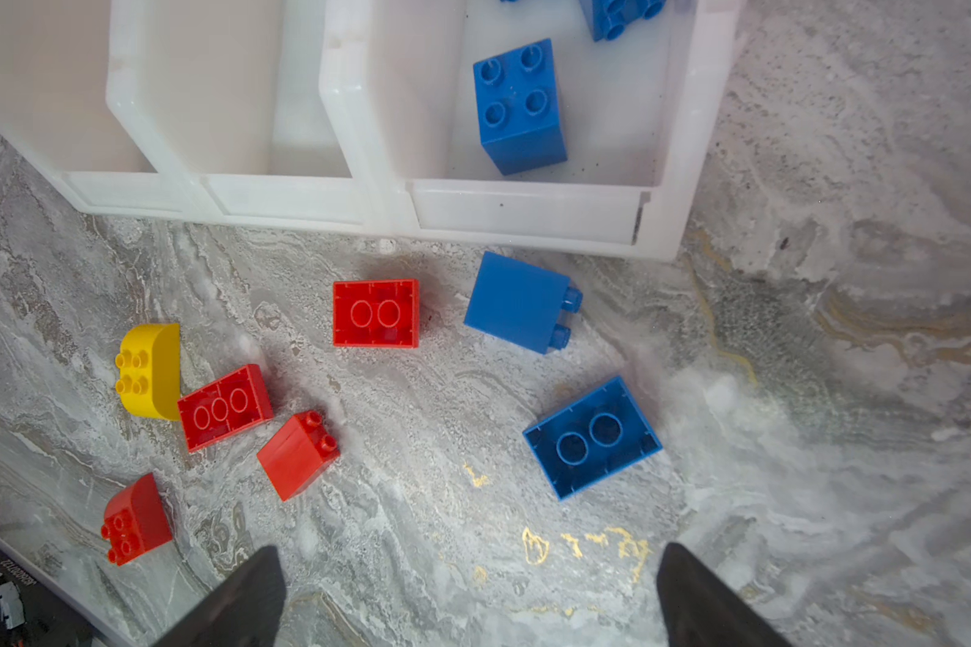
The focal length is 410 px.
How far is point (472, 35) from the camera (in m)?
0.209
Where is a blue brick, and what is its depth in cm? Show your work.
Location: (595, 438)
Opposite edges: (543, 469), (641, 412)
Size in pixels = √((641 - 543)² + (469 - 412)²) = 113 px
Real size ≈ 4.7 cm
Depth = focal length × real size / size in pixels = 410 × 4.7 / 113 = 17.1 cm
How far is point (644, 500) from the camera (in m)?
0.186
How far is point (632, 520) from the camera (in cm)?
18.8
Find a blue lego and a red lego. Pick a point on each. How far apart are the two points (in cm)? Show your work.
Blue lego: at (522, 295), depth ≈ 17.3 cm
Red lego: at (228, 405), depth ≈ 24.5 cm
Offset across the image ≈ 17.3 cm
Depth offset = 24.5 - 17.3 = 7.2 cm
Total distance = √(offset across the image² + depth offset²) = √(17.3² + 7.2²) = 18.7 cm
